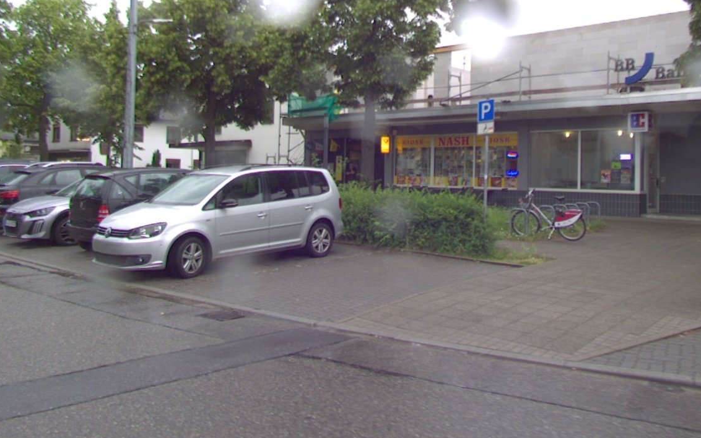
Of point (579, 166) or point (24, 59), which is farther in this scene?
point (24, 59)

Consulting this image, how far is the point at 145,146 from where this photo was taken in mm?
57974

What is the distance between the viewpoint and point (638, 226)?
16645 millimetres

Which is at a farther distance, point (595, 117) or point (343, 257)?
point (595, 117)

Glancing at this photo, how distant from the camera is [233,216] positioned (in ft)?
32.4

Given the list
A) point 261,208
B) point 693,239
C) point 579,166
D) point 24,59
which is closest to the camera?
point 261,208

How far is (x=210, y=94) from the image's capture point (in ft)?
83.1

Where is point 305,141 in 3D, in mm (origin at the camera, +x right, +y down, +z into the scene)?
(-2537, -4352, 35474)

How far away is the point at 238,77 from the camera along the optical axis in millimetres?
25339

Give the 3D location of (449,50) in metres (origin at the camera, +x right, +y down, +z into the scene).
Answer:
(3.87, -6.41, 23.54)

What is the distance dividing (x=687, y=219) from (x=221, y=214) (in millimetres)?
14974

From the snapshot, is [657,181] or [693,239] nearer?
[693,239]

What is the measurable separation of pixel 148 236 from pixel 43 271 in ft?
8.37

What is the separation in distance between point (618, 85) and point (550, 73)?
2897 mm

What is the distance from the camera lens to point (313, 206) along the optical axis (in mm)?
11065

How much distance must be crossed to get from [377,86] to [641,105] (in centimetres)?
822

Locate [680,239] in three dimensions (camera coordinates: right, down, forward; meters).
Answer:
(7.48, 0.46, 13.63)

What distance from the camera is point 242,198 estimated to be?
11.2 metres

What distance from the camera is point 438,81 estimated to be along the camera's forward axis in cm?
2405

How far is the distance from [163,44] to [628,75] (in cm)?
1583

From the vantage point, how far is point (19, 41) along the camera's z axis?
3534cm

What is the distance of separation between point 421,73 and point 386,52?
123 centimetres

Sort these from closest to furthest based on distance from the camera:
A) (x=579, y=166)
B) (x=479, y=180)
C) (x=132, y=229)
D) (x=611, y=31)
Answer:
(x=132, y=229) → (x=611, y=31) → (x=579, y=166) → (x=479, y=180)
